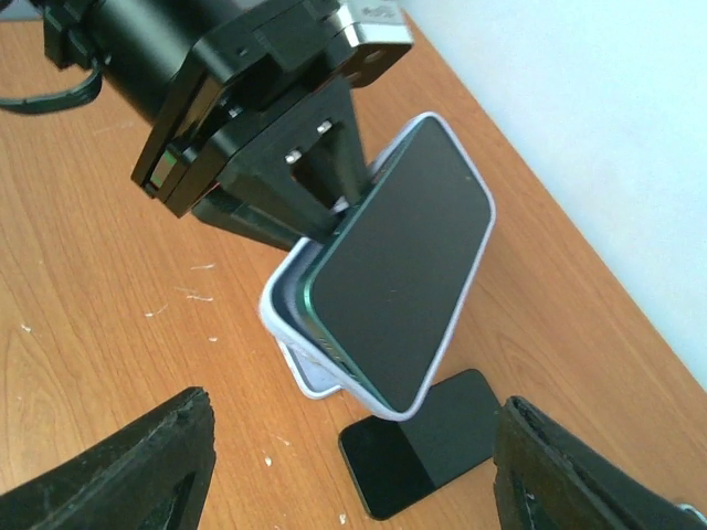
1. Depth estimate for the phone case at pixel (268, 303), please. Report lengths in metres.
about 0.157 metres
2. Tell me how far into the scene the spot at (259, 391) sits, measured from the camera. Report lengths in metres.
about 0.341 metres
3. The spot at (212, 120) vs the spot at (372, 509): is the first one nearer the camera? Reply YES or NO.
YES
